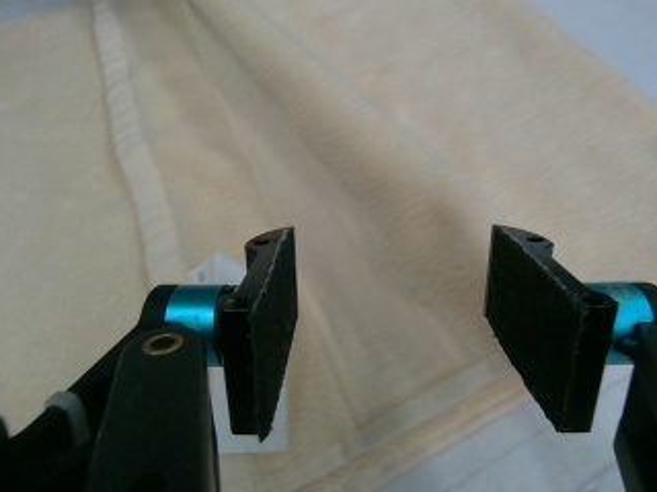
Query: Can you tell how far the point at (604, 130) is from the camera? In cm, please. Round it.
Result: That's 23 cm.
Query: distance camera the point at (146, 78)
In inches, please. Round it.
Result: Somewhere near 10 in.
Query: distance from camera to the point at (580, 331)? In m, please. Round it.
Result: Depth: 0.07 m.
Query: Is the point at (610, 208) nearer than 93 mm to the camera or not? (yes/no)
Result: no
